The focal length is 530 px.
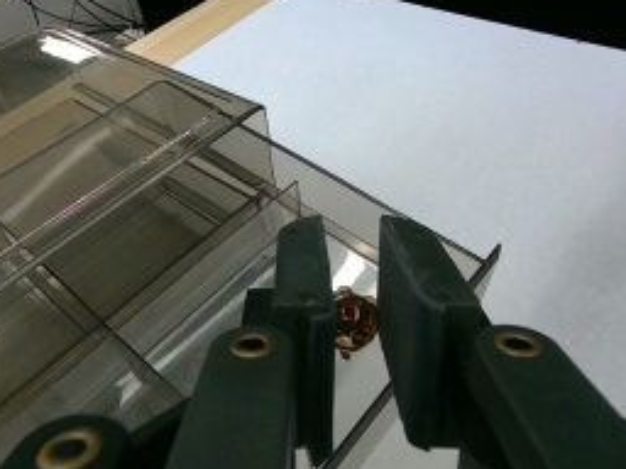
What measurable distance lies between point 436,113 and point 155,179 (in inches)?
9.09

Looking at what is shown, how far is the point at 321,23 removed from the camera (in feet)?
1.411

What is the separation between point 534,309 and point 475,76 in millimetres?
188

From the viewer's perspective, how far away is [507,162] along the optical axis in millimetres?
301

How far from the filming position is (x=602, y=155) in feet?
0.981

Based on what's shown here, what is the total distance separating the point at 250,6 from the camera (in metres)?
0.502

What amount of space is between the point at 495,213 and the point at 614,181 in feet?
0.228

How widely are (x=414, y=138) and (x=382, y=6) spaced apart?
0.179m

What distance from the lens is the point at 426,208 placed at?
0.283 metres

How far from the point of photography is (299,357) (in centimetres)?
7.4

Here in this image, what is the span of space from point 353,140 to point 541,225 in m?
0.120

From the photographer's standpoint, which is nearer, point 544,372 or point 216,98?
point 544,372

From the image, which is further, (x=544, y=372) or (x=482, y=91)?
(x=482, y=91)

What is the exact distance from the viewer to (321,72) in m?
0.381

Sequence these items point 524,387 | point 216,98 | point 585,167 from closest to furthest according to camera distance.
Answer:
point 524,387, point 216,98, point 585,167

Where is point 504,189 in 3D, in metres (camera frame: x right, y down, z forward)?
(0.104, -0.025, 0.287)

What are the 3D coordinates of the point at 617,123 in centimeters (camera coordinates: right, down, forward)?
(18.2, -6.7, 31.6)

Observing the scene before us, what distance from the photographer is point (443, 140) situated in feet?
1.045

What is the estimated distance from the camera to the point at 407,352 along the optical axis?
8.1 cm

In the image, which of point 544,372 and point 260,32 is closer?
point 544,372

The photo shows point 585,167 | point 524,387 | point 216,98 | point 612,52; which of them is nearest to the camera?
point 524,387

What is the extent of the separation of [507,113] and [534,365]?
29.7 centimetres

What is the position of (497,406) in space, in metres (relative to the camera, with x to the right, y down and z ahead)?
(0.021, 0.020, 0.061)
